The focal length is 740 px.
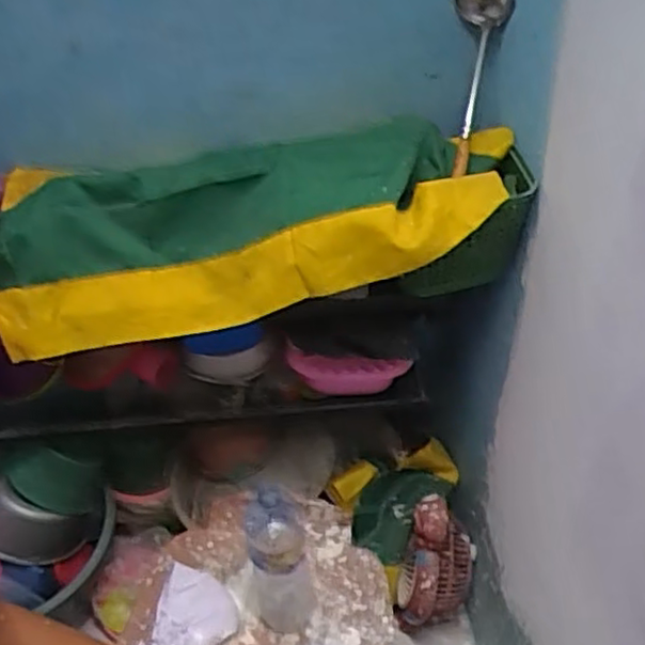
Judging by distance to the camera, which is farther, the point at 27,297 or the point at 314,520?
the point at 314,520

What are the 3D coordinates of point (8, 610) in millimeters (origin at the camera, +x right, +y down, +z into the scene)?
(-205, 188, 486)

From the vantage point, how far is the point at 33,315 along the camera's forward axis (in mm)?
1092

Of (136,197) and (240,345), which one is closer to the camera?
(136,197)

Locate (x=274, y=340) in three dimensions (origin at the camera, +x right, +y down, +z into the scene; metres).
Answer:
(-0.084, 0.031, 1.310)

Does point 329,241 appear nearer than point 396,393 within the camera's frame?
Yes

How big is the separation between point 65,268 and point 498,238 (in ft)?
2.116

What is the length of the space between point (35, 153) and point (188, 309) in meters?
0.385

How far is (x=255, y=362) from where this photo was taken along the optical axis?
1.326 meters

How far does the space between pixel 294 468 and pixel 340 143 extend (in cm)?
70.6

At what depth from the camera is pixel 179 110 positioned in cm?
127.6

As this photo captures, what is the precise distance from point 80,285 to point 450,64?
27.11 inches

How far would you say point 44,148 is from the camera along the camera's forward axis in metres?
1.207

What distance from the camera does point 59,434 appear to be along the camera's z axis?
1.345m

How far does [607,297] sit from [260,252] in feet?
1.548

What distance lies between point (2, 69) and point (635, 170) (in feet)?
2.992

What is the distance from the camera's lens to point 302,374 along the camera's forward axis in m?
1.318

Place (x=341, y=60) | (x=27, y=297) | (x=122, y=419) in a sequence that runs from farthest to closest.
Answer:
(x=122, y=419) → (x=341, y=60) → (x=27, y=297)

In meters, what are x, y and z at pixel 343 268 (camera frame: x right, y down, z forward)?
(0.028, -0.073, 1.003)

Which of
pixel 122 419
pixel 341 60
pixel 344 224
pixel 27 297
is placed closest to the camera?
pixel 344 224

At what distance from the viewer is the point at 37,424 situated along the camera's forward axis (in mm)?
1338

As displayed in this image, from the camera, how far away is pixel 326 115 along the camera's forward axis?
127.4 centimetres

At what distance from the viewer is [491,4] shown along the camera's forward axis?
107.0cm
